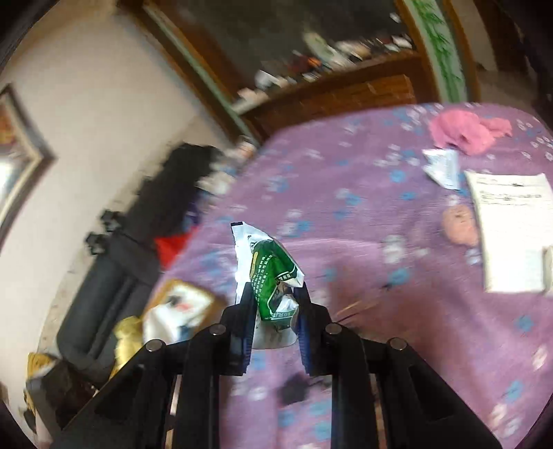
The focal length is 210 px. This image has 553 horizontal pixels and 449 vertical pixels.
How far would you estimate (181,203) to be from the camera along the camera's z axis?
1246 millimetres

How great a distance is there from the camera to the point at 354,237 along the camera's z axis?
10.76 inches

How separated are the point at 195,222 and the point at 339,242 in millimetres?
1102

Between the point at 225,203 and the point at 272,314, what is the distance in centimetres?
47.6

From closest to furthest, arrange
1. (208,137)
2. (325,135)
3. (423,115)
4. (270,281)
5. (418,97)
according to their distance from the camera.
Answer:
(270,281) → (423,115) → (325,135) → (418,97) → (208,137)

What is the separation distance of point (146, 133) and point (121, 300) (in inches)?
45.96

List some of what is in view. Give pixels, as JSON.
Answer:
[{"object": "pink cloth", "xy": [463, 131]}]

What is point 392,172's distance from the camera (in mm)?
308

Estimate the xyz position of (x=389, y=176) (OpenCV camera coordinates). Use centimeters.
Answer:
(18.8, -9.3, 30.6)

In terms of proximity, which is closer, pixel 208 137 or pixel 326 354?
pixel 326 354

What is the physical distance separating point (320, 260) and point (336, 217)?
0.08m

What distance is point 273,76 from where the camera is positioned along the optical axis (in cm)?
101.5

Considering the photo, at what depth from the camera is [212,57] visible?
3.417ft

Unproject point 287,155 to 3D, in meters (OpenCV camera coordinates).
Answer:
(0.030, -0.209, 0.548)

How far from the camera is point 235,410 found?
188mm

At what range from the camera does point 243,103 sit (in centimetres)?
115.5

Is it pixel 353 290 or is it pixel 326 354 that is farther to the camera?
pixel 353 290

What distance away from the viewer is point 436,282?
0.569 ft
